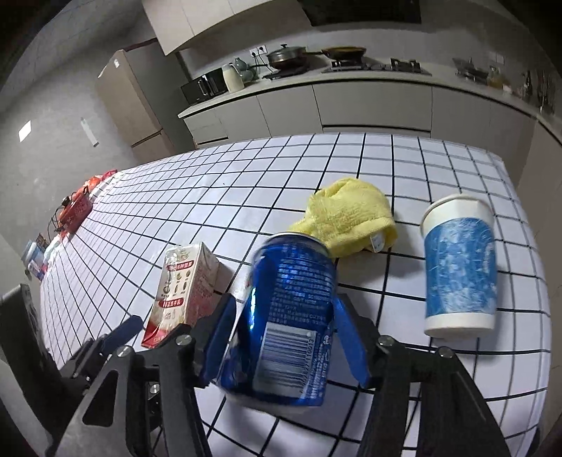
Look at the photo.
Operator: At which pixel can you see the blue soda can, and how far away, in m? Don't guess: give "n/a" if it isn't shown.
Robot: (285, 316), 0.105 meters
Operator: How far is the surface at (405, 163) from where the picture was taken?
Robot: about 0.241 meters
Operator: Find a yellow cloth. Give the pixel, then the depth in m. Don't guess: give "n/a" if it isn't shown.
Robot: (348, 218), 0.155 meters
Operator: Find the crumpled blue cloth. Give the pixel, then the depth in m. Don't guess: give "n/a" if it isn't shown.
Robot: n/a
